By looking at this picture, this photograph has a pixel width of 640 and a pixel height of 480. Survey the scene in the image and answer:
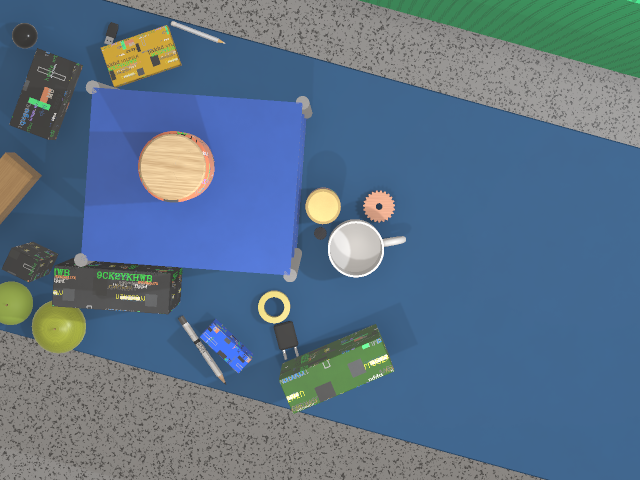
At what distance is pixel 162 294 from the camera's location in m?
2.568

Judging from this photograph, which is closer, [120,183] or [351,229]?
[120,183]

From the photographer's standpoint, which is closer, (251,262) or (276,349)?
(251,262)

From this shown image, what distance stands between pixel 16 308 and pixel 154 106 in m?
0.605

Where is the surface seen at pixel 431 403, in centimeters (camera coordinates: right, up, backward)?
(17.7, -25.9, -279.4)

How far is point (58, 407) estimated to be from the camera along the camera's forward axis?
3.686m

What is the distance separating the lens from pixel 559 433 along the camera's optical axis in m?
2.796

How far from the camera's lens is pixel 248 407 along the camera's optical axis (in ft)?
12.088

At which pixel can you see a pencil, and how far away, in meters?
(201, 348), 2.781 meters

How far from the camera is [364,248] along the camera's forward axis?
2.779 metres

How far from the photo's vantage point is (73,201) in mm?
2781

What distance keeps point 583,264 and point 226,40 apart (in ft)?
2.178

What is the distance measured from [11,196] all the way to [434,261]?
2.185 feet

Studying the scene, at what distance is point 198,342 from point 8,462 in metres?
1.065

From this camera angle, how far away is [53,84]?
106.15 inches

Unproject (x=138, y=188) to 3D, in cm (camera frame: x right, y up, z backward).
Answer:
(-23.3, 6.6, -226.0)

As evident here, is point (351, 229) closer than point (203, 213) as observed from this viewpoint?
No

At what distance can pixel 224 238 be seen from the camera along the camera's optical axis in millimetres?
2263
